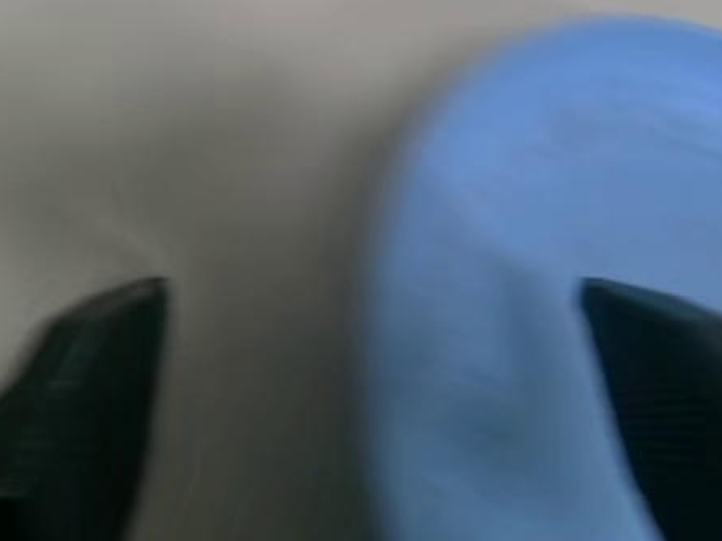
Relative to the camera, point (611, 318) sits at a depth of 9.8 centimetres.
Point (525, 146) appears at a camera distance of 14.1 centimetres.
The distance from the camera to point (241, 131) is 12.6 centimetres.
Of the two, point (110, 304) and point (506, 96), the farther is point (506, 96).
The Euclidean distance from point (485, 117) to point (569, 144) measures 2.2 centimetres.
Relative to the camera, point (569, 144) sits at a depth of 14.7 centimetres.
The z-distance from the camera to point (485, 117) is 14.0 centimetres.
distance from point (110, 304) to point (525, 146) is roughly 9.6 centimetres
